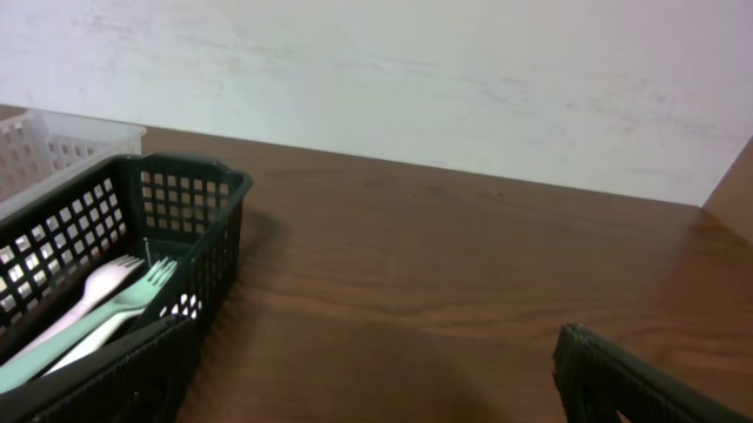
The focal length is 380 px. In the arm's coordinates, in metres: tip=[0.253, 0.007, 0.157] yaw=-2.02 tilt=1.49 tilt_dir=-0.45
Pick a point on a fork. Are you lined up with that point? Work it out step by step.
Fork: pixel (21, 368)
Going straight down, the gripper lands: below the picture
Error right in the picture ≈ -0.209 m
Error up in the picture ≈ 0.090 m
Picture right, in the arm's axes = (cos(yaw), sin(yaw)) = (cos(-2.02), sin(-2.02)) = (-0.434, -0.901)
Picture up, in the arm's axes = (-sin(yaw), cos(yaw)) = (0.901, -0.434)
Move = error right * picture right + error up * picture up = -0.209 * (-0.434, -0.901) + 0.090 * (0.901, -0.434) = (0.172, 0.149) m
Target = tip + move = (0.253, 0.007) + (0.172, 0.149) = (0.425, 0.156) m
Length of the move = sqrt(0.172^2 + 0.149^2) = 0.228 m
Lined up (within 0.02 m)? 0.228 >= 0.02, so no
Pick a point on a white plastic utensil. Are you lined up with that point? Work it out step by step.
White plastic utensil: pixel (102, 333)
Going straight down, the gripper lands: below the picture
Error right in the picture ≈ -0.179 m
Error up in the picture ≈ 0.121 m
Picture right, in the arm's axes = (cos(yaw), sin(yaw)) = (cos(-2.02), sin(-2.02)) = (-0.434, -0.901)
Picture up, in the arm's axes = (-sin(yaw), cos(yaw)) = (0.901, -0.434)
Move = error right * picture right + error up * picture up = -0.179 * (-0.434, -0.901) + 0.121 * (0.901, -0.434) = (0.187, 0.109) m
Target = tip + move = (0.253, 0.007) + (0.187, 0.109) = (0.440, 0.116) m
Length of the move = sqrt(0.187^2 + 0.109^2) = 0.216 m
Lined up (within 0.02 m)? 0.216 >= 0.02, so no
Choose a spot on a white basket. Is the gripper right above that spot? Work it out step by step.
White basket: pixel (53, 142)
Going straight down, the gripper lands: below the picture
Error right in the picture ≈ -0.320 m
Error up in the picture ≈ 0.297 m
Picture right, in the arm's axes = (cos(yaw), sin(yaw)) = (cos(-2.02), sin(-2.02)) = (-0.434, -0.901)
Picture up, in the arm's axes = (-sin(yaw), cos(yaw)) = (0.901, -0.434)
Move = error right * picture right + error up * picture up = -0.320 * (-0.434, -0.901) + 0.297 * (0.901, -0.434) = (0.406, 0.159) m
Target = tip + move = (0.253, 0.007) + (0.406, 0.159) = (0.659, 0.166) m
Length of the move = sqrt(0.406^2 + 0.159^2) = 0.436 m
Lined up (within 0.02 m)? 0.436 >= 0.02, so no
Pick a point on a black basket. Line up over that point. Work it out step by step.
Black basket: pixel (150, 207)
Going straight down, the gripper lands: below the picture
Error right in the picture ≈ -0.203 m
Error up in the picture ≈ 0.243 m
Picture right, in the arm's axes = (cos(yaw), sin(yaw)) = (cos(-2.02), sin(-2.02)) = (-0.434, -0.901)
Picture up, in the arm's axes = (-sin(yaw), cos(yaw)) = (0.901, -0.434)
Move = error right * picture right + error up * picture up = -0.203 * (-0.434, -0.901) + 0.243 * (0.901, -0.434) = (0.307, 0.077) m
Target = tip + move = (0.253, 0.007) + (0.307, 0.077) = (0.560, 0.084) m
Length of the move = sqrt(0.307^2 + 0.077^2) = 0.317 m
Lined up already (within 0.02 m)? 0.317 >= 0.02, so no
